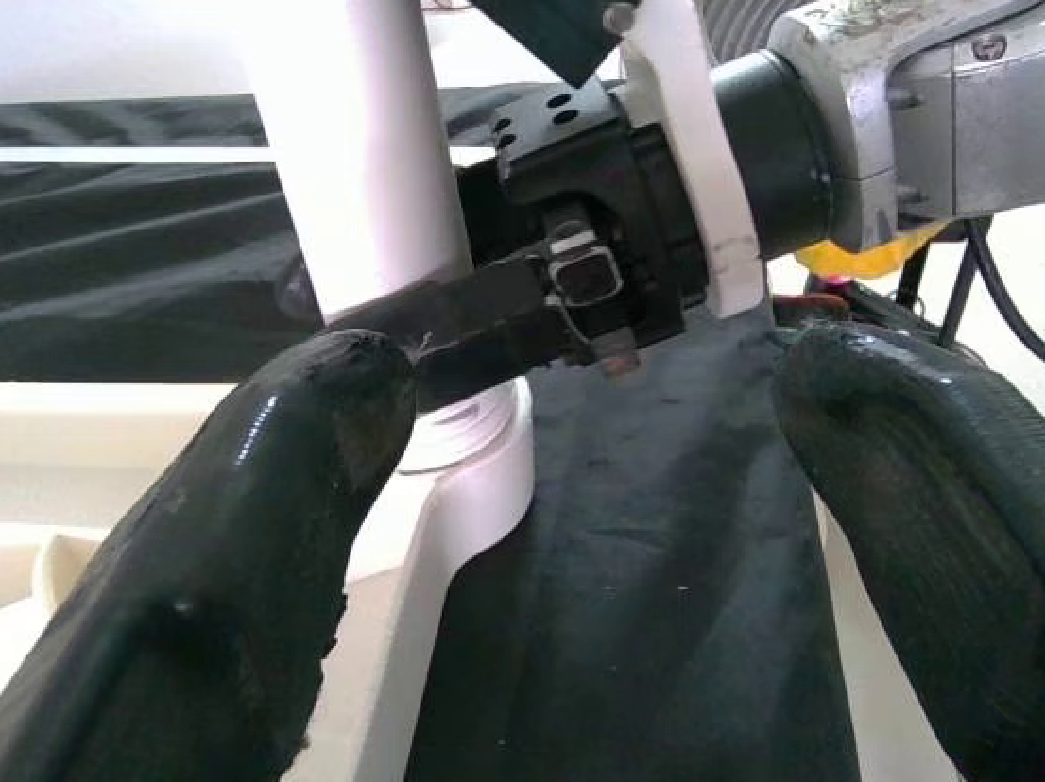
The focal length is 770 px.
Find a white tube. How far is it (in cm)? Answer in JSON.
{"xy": [333, 34], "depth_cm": 14.6}
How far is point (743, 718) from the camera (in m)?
0.176
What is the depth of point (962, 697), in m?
0.067
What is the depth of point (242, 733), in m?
0.063
